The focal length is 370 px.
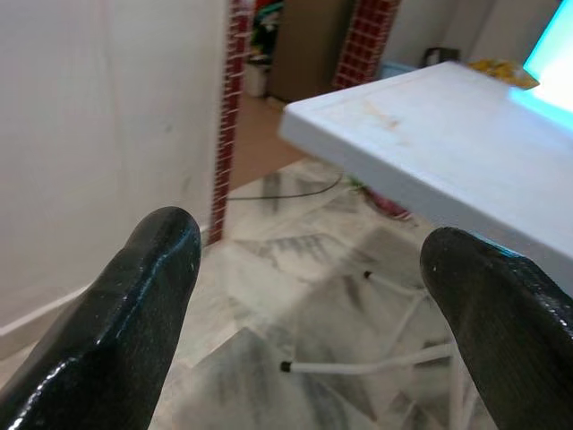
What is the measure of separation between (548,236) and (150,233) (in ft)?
1.341

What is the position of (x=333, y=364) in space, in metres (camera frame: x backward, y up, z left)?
(-0.993, -0.401, -0.120)

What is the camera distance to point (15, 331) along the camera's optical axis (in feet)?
2.730

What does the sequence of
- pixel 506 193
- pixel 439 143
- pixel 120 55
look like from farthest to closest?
pixel 120 55 → pixel 439 143 → pixel 506 193

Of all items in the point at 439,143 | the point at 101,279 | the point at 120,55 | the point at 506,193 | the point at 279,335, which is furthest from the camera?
the point at 279,335

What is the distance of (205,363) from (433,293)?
37.03 inches

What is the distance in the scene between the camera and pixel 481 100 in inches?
31.96

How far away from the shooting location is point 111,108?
2.529 feet

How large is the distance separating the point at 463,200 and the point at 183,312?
0.365 meters

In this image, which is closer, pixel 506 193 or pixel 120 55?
pixel 506 193

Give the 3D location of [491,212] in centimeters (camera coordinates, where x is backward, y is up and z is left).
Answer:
(-37.6, 0.5, -21.0)

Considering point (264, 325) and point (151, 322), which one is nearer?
point (151, 322)

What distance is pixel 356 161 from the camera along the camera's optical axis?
1.452 feet

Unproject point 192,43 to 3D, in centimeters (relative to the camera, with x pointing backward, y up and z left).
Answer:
(-84.5, 40.8, 22.7)

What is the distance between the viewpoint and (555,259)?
0.349m

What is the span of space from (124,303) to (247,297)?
3.560 feet

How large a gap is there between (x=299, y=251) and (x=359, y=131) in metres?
0.882

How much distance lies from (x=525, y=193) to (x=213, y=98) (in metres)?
0.774

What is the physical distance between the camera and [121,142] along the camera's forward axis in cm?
82.3

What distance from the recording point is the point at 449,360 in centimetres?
107.1

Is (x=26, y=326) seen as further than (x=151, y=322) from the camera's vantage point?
Yes

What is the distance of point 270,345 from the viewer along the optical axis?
3.295 ft

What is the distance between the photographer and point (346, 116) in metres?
0.509
